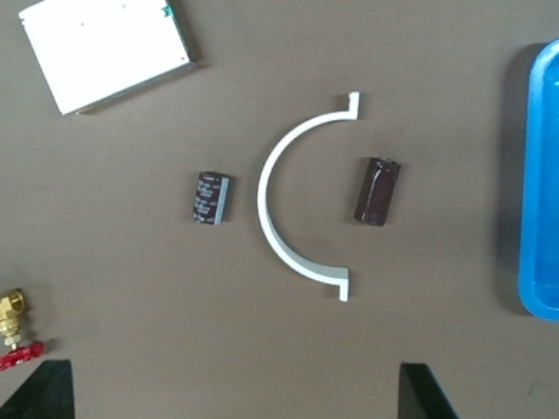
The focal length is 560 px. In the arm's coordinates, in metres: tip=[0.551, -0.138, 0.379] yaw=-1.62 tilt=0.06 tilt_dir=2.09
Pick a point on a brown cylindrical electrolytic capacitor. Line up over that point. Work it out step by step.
Brown cylindrical electrolytic capacitor: pixel (382, 173)
Where the gripper would land: (280, 198)
Gap right in the picture ≈ 0.095 m
Gap up in the picture ≈ 0.027 m
Picture right, in the arm's axes = (cos(yaw), sin(yaw)) = (cos(-1.62), sin(-1.62)) = (-0.049, -0.999)
Picture up, in the arm's axes = (-sin(yaw), cos(yaw)) = (0.999, -0.049)
Move = gap right × picture right + gap up × picture up = 0.095 × (-0.049, -0.999) + 0.027 × (0.999, -0.049) = (0.022, -0.096) m
Target = tip + move = (0.551, -0.138) + (0.022, -0.096) = (0.573, -0.234) m
Length of the move = √(0.022² + (-0.096)²) = 0.098 m
Lined up to begin with (within 0.02 m)? 0.098 ≥ 0.02, so no
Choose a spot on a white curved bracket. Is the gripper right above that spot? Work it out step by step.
White curved bracket: pixel (325, 273)
Where the gripper would land: (280, 198)
Gap right in the picture ≈ 0.043 m
Gap up in the picture ≈ -0.071 m
Picture right, in the arm's axes = (cos(yaw), sin(yaw)) = (cos(-1.62), sin(-1.62)) = (-0.049, -0.999)
Picture up, in the arm's axes = (-sin(yaw), cos(yaw)) = (0.999, -0.049)
Move = gap right × picture right + gap up × picture up = 0.043 × (-0.049, -0.999) + (-0.071) × (0.999, -0.049) = (-0.073, -0.039) m
Target = tip + move = (0.551, -0.138) + (-0.073, -0.039) = (0.478, -0.177) m
Length of the move = √((-0.073)² + (-0.039)²) = 0.083 m
Lined up (within 0.02 m)? 0.083 ≥ 0.02, so no
